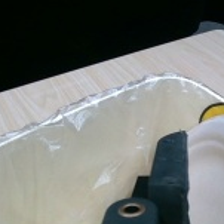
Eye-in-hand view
Find the distance between the point at (30, 104) and the camera. Answer in millimetres. Return JSON.
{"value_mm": 449}
The point at (175, 195) and the point at (122, 42): which of them is farther from the lens? Return JSON.
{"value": "point at (122, 42)"}
The point at (140, 104) and the point at (172, 72): which of them is farther from the lens? Return JSON.
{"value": "point at (172, 72)"}
what is distance of the point at (61, 138) to the camera
Answer in millimetres. Return JSON.
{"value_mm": 197}
I'd like to know the distance between the point at (122, 42) and the point at (172, 72). Answer in millimetres. Return JSON.
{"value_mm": 918}
Depth reading at the point at (184, 72), in millimetres? Return JSON.
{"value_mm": 488}
If you stretched a string from the point at (184, 72) straight to the point at (61, 138), how long would it be, in millimetres? Return JSON.
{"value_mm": 332}
